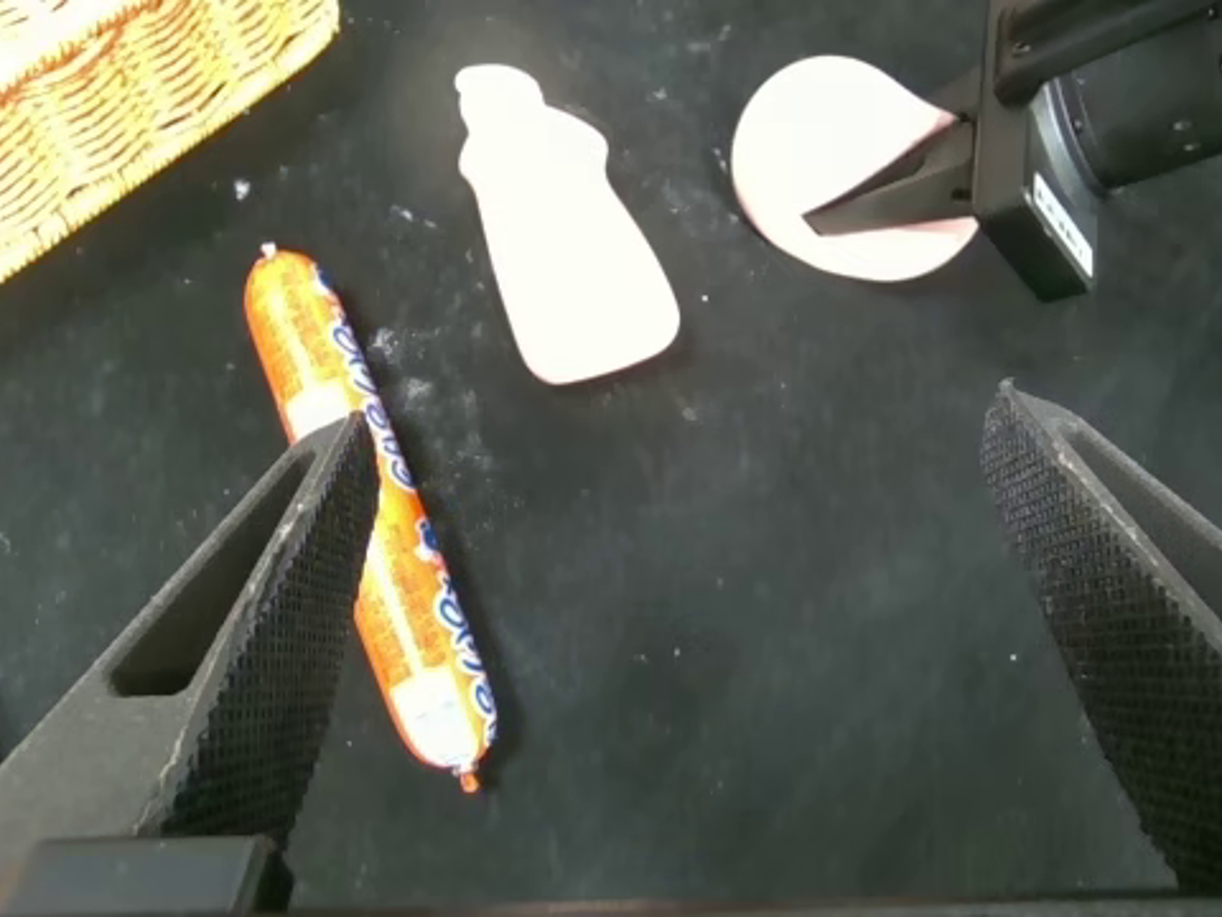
Would 'it's to the left of the pale round bun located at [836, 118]' be a correct hint for locating the white bottle located at [586, 291] in this photo?
Yes
If the image is covered over from the top downward, is the pale round bun hidden before the white bottle located at [586, 291]?
Yes
Suppose a half-photo thumbnail must include the pale round bun. Which half, right or left, should it show?
Right
